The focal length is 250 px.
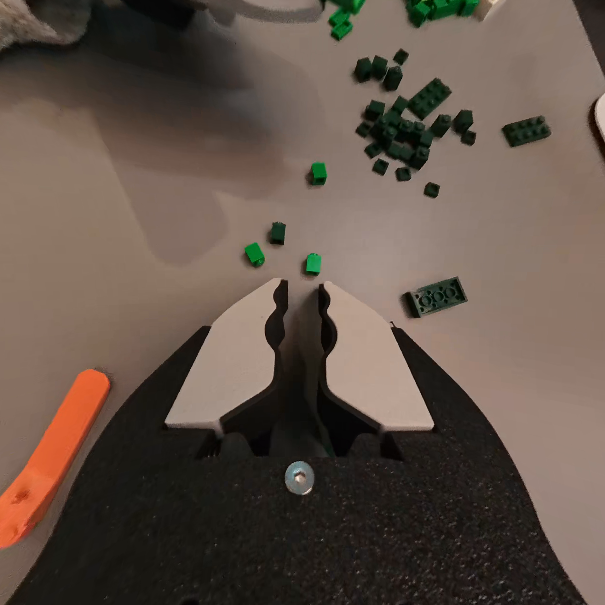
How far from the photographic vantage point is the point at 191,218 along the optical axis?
0.15 meters

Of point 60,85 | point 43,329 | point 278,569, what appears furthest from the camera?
point 60,85

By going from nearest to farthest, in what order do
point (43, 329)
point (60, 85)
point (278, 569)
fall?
point (278, 569), point (43, 329), point (60, 85)

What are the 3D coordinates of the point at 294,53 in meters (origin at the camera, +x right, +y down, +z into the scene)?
(-0.005, -0.171, 0.174)

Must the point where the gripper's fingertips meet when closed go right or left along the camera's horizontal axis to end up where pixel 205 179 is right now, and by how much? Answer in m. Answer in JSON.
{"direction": "left", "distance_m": 0.058}

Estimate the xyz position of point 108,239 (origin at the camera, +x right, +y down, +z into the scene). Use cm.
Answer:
(-10.8, -3.5, 14.1)

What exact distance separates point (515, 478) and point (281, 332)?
82 mm

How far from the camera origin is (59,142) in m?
0.15

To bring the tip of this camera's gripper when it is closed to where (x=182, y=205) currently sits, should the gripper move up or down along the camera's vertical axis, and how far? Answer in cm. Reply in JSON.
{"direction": "up", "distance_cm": 4.7}

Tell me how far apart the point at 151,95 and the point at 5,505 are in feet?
0.73

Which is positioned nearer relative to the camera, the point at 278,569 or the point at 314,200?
the point at 278,569

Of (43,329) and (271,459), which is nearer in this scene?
(271,459)

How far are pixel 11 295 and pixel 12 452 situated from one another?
76 millimetres

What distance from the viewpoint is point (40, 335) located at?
129 millimetres

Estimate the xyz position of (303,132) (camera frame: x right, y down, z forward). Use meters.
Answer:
(0.001, -0.110, 0.165)

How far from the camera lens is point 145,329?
0.442ft

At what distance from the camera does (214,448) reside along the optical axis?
63 millimetres

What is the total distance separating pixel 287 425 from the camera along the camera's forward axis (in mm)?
134

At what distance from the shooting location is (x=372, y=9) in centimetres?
18.8

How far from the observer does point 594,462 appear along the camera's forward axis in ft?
0.48

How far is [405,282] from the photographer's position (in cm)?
15.5

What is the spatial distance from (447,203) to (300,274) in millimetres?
110

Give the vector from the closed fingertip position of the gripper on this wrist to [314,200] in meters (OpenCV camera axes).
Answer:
(0.007, -0.054, 0.014)

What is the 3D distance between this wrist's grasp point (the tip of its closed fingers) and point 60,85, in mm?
189

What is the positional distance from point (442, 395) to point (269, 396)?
0.156ft

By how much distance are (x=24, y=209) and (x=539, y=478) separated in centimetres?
32.2

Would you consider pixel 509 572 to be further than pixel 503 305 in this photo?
No
